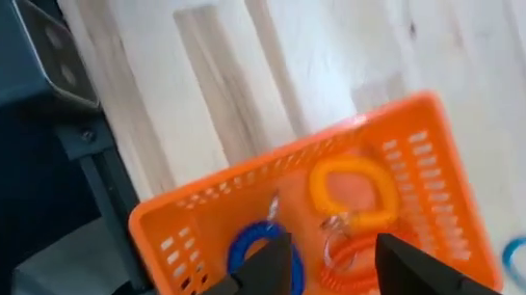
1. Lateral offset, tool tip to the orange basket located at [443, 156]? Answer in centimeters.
6.0 to the right
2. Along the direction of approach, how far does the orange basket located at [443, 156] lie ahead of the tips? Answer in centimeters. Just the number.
7.0
